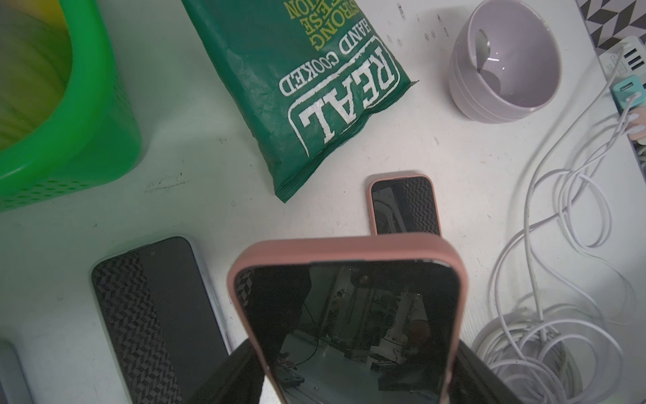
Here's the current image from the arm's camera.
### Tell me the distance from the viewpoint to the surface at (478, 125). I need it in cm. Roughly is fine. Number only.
29

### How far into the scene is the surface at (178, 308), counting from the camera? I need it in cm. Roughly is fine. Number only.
18

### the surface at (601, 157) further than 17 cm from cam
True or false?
true

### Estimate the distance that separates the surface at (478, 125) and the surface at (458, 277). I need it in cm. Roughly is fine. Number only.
30

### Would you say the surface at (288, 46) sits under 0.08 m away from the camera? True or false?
false

